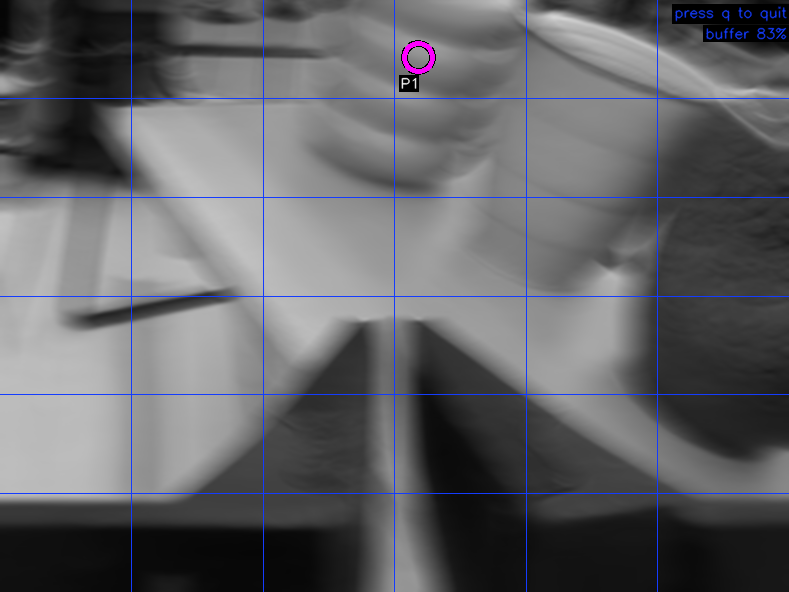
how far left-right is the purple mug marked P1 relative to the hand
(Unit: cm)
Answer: Right by 3.1 centimetres.
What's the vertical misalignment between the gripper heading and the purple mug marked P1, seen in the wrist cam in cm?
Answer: Up by 0.8 centimetres.
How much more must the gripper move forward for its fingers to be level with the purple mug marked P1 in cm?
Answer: ~24.7 centimetres.
